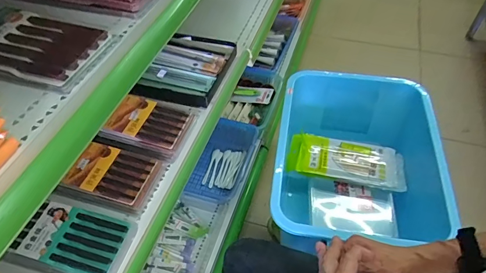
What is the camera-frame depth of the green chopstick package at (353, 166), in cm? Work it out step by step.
Edges: (290, 149), (404, 172)
Actual size parallel to the image plane ≈ 32.1 cm
Apparent size = √((404 - 290)² + (172 - 149)²) = 116 px
Focal length ≈ 350 px
Depth = focal length · actual size / apparent size = 350 · 32.1 / 116 = 96.9 cm
